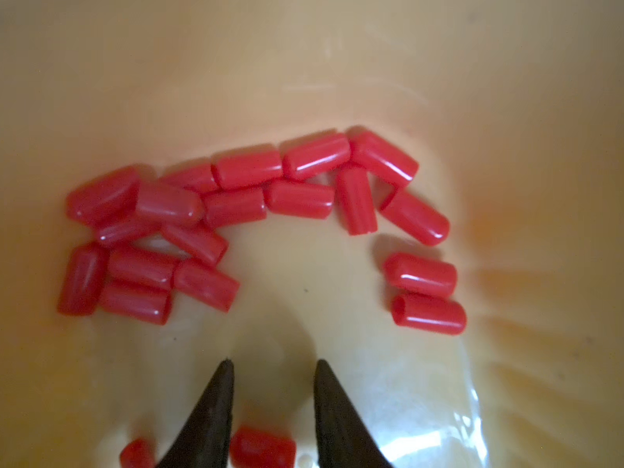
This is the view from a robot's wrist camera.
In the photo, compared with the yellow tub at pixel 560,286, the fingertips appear lower.
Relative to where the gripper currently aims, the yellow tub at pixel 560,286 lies 69 mm right and 48 mm up.
